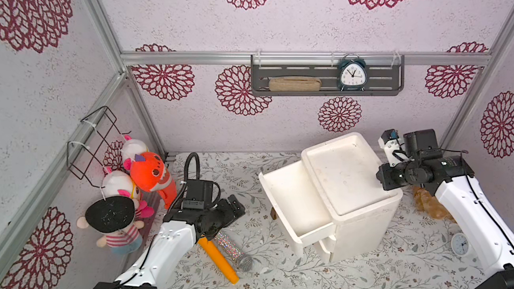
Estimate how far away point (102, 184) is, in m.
0.87
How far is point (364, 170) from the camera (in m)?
0.85
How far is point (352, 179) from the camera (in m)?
0.83
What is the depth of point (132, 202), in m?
0.85
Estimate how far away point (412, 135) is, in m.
0.64
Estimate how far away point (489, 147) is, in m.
1.01
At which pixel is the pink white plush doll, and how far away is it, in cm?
(120, 183), 87.4 cm
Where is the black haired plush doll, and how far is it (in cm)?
(113, 216), 77.8 cm
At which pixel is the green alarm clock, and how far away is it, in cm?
(353, 73), 91.5 cm
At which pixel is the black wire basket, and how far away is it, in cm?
(88, 158), 77.4 cm
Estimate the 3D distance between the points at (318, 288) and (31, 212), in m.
0.72
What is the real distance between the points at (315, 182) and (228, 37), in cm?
52.5
